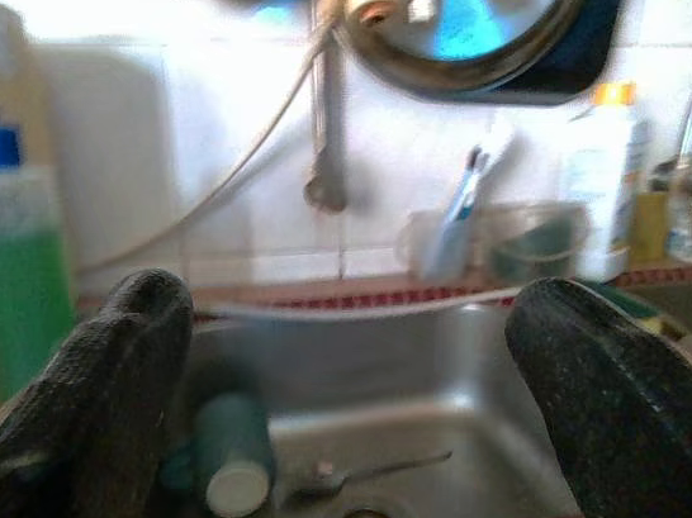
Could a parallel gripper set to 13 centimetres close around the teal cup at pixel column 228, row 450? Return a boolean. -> True
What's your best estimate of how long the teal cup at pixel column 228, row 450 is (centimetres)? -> 11.8 centimetres, roughly.
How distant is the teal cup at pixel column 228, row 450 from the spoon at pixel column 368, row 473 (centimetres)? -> Best guess: 15.8 centimetres.
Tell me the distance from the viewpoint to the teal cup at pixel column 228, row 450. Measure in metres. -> It's roughly 0.465 metres from the lens.
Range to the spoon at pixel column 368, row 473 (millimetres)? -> The camera is 533 millimetres from the spoon at pixel column 368, row 473.
